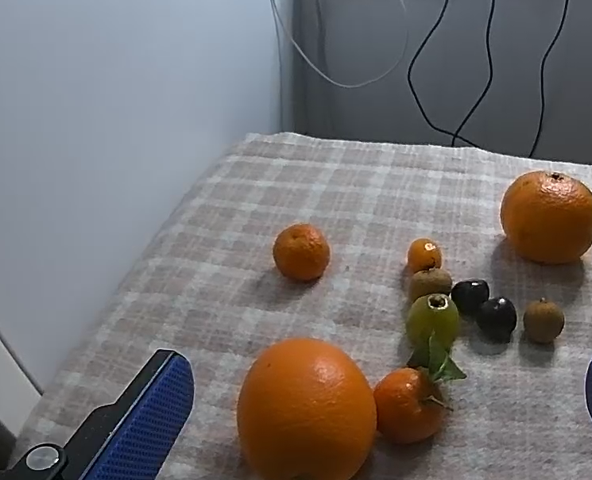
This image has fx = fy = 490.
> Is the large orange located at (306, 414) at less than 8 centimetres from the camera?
No
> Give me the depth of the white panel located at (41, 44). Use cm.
26.4 centimetres
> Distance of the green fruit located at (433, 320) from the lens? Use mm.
270 millimetres
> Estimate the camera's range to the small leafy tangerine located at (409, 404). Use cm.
22.1 centimetres
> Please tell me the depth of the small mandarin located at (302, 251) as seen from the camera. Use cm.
32.8 centimetres
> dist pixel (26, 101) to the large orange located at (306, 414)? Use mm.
243 millimetres
